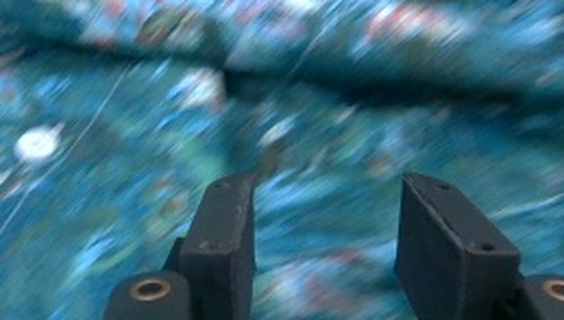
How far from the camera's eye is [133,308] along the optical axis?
0.215 feet

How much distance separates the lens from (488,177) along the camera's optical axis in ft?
0.47

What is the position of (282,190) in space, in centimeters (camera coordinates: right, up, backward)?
(0.0, -1.0, -15.0)

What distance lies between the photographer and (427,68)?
168mm

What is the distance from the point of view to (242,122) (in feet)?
0.54

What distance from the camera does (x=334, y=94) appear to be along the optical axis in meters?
0.17

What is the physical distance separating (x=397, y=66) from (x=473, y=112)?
31mm

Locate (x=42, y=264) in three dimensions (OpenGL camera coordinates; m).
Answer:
(-0.074, -0.032, -0.145)

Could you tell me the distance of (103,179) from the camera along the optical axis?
0.16m

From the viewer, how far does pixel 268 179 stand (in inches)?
6.03

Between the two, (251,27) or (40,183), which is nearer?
(40,183)

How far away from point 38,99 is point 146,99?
1.77 inches

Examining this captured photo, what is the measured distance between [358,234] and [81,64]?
13.0 centimetres

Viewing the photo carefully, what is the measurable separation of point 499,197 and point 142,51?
0.14m

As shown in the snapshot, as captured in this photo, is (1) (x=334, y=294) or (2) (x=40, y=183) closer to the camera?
(1) (x=334, y=294)

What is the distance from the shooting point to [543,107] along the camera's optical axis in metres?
0.15

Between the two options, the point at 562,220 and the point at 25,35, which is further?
the point at 25,35
